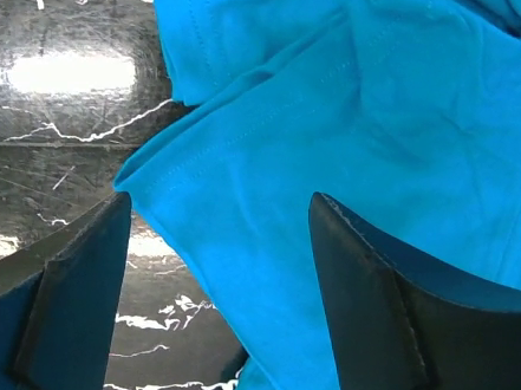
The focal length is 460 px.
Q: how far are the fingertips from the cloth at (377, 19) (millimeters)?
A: 80
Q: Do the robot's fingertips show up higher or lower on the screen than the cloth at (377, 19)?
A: lower
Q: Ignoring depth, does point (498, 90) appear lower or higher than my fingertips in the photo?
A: higher
